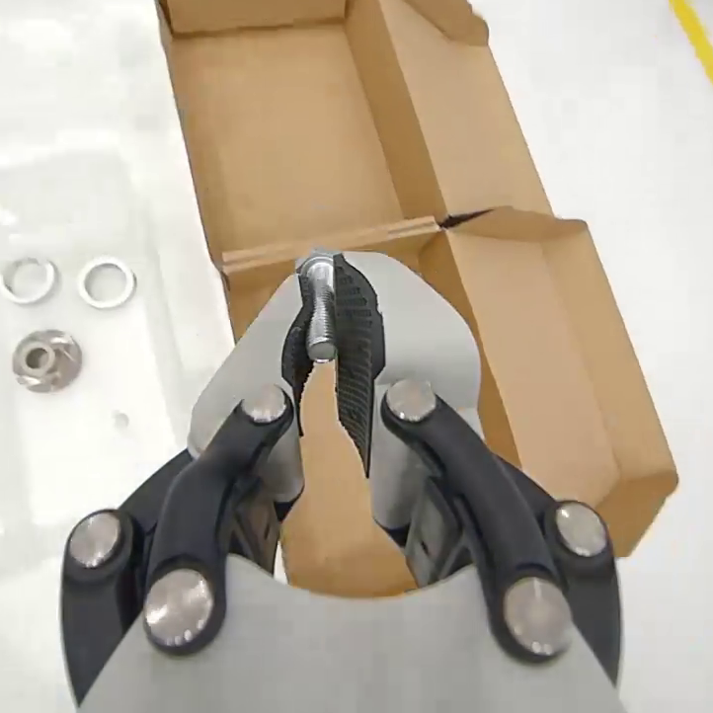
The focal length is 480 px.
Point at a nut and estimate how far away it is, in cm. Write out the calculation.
Location: (43, 359)
Endpoints: (12, 361), (81, 361)
Size in the image = 81 - 12 = 69 px
Actual size ≈ 5.8 cm
Depth = focal length · actual size / size in the image = 480 · 5.8 / 69 = 40.3 cm
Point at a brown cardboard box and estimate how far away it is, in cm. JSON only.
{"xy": [342, 118], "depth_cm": 54.4}
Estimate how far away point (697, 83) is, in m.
1.659
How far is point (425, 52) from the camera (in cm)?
56.7
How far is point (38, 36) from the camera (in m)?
0.499
